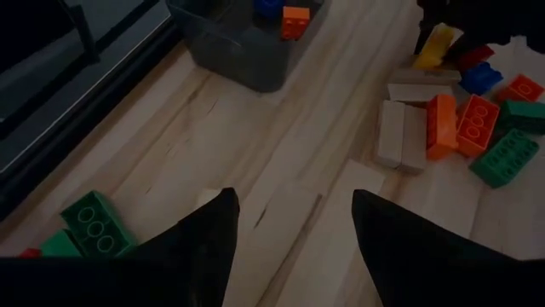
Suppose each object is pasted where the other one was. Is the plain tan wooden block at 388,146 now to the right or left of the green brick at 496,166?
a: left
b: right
b

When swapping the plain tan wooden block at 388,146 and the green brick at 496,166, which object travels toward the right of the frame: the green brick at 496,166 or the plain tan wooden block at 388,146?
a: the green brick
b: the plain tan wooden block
b

